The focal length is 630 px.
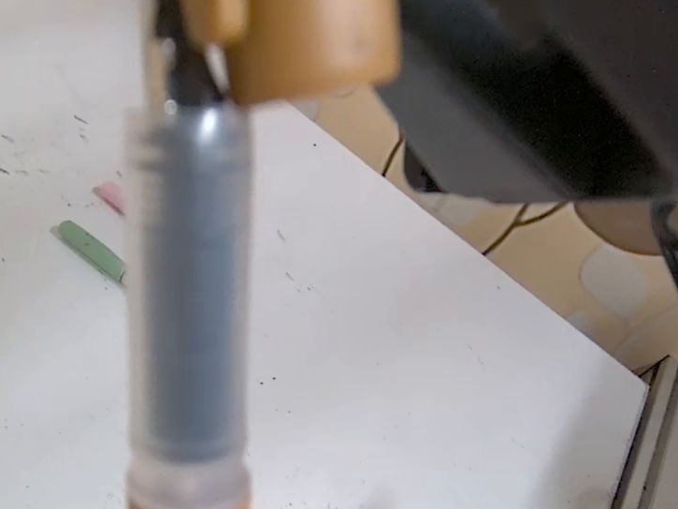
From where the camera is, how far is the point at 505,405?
1.721 ft

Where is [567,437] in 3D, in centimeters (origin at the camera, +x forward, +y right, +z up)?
(53.2, 17.3, -13.9)

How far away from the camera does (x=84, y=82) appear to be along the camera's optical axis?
22.19 inches

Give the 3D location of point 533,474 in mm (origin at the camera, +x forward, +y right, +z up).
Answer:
(486, 137, -154)

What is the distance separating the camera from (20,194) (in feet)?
1.433

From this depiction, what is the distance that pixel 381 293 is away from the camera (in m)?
0.548

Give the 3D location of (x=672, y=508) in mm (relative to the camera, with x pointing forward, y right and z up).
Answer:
(534, 250, -189)

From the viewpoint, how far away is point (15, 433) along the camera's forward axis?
1.025 feet

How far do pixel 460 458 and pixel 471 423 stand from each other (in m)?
0.036

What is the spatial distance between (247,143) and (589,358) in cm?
62.0

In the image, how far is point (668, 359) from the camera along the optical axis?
0.684 meters

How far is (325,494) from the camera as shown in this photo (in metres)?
0.387

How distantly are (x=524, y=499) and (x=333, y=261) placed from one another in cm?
22.3

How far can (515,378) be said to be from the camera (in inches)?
21.74

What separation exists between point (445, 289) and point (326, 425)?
206 mm

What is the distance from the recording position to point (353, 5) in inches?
1.91
